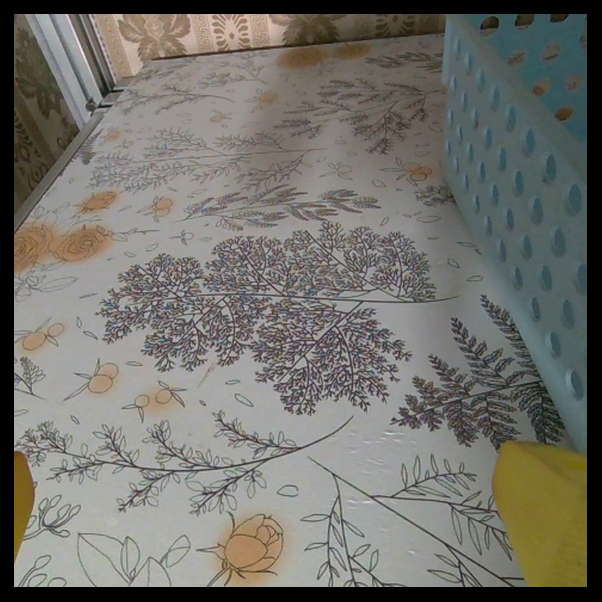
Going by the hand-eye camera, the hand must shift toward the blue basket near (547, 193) up.
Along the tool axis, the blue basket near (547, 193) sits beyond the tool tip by 0.060 m.
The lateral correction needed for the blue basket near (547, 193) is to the right.
